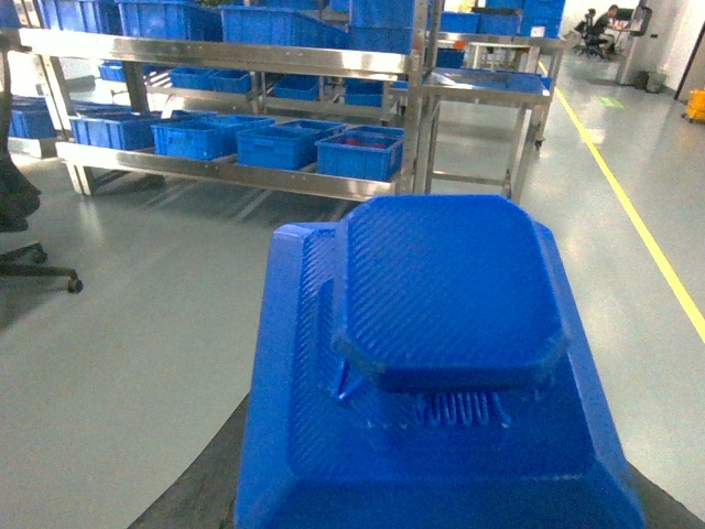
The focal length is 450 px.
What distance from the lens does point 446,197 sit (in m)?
0.072

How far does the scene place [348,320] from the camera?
0.061 meters

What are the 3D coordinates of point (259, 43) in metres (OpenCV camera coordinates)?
(-0.453, -1.002, 1.917)

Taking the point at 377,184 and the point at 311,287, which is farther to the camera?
the point at 377,184

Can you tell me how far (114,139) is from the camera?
2277mm

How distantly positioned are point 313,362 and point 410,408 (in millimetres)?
16

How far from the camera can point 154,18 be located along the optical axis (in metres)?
1.930

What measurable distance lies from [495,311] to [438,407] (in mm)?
16

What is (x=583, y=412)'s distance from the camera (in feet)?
0.208

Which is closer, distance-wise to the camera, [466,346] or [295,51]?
[466,346]

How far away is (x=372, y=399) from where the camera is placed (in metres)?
0.064

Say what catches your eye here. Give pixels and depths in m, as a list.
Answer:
- bottom shelf (221, 170): 2.213 m

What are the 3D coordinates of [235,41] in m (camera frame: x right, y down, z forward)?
(-0.564, -1.023, 1.937)

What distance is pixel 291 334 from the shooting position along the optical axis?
0.229 ft

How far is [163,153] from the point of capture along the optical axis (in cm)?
225.9

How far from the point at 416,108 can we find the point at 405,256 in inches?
80.13

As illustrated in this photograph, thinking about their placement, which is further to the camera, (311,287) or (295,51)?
(295,51)
